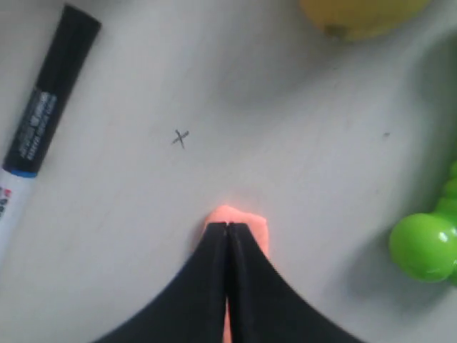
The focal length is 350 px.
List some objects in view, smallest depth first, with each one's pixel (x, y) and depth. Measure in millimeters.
yellow fruit: [348, 20]; 135 mm
green plastic toy: [424, 246]; 165 mm
pink eraser: [257, 224]; 177 mm

